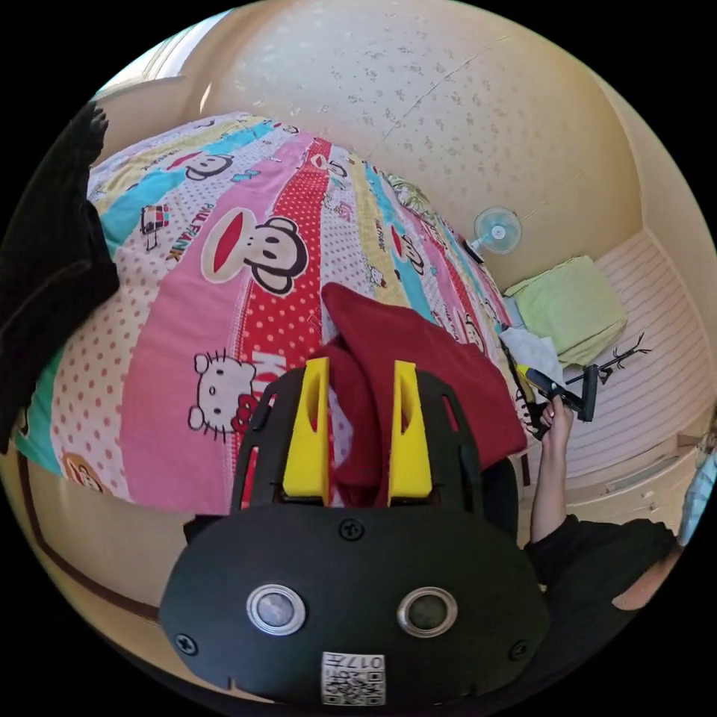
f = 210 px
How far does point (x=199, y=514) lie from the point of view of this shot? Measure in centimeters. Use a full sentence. From the lens, point (x=199, y=514) is about 13.6 cm away.
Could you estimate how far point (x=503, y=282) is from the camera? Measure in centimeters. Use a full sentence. The z-distance from the camera to point (x=503, y=282) is 196.4 cm.
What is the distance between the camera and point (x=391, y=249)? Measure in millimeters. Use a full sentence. The estimated depth of point (x=391, y=249) from the camera is 555 mm.
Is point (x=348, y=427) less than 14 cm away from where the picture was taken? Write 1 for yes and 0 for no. 0
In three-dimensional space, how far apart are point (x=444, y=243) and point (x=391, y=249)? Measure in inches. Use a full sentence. Between point (x=444, y=243) and point (x=391, y=249), the distance is 28.2 in.
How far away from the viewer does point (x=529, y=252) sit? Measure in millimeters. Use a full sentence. The camera sees point (x=529, y=252) at a depth of 1516 mm.
